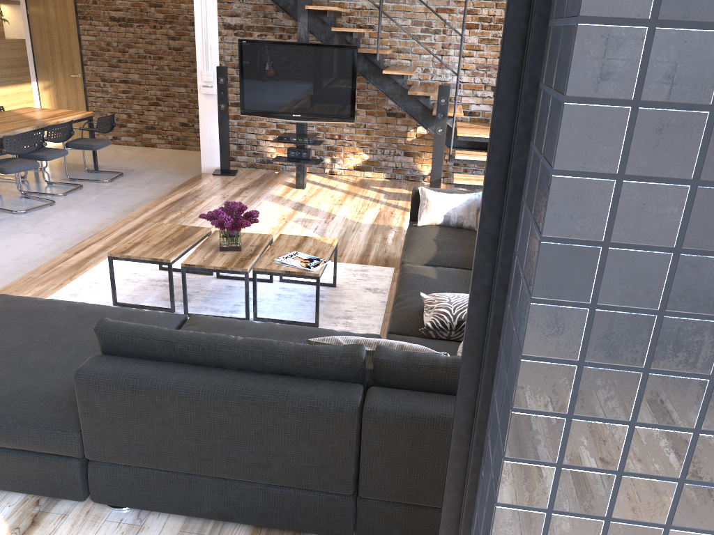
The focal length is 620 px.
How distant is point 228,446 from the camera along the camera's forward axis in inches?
81.6

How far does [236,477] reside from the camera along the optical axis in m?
2.12

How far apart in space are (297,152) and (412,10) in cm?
182

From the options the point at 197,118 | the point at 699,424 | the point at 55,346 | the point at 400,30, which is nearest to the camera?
the point at 699,424

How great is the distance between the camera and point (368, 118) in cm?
720

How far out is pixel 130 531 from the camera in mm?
2180

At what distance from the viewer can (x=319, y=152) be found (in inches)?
292

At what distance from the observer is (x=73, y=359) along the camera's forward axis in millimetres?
2524

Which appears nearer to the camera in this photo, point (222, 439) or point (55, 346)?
point (222, 439)

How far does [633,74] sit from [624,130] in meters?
0.04

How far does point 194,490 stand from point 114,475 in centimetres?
29

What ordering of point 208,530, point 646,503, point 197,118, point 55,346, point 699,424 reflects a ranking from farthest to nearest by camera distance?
point 197,118, point 55,346, point 208,530, point 646,503, point 699,424

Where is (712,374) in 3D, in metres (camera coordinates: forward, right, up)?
(0.48, 0.28, -0.08)

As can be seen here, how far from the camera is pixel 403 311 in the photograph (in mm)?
3132

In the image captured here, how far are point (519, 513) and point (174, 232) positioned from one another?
12.7 feet

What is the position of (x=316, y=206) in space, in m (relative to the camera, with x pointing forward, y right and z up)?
(6.17, -0.41, 0.70)

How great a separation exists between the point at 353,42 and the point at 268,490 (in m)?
5.34

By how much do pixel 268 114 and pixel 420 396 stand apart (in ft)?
16.3

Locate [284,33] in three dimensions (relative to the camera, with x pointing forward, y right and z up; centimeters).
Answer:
(698, -81, 275)

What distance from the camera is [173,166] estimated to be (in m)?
8.40

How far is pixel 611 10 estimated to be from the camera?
15.6 inches

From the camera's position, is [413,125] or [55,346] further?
[413,125]

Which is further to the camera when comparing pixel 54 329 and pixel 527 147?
pixel 54 329
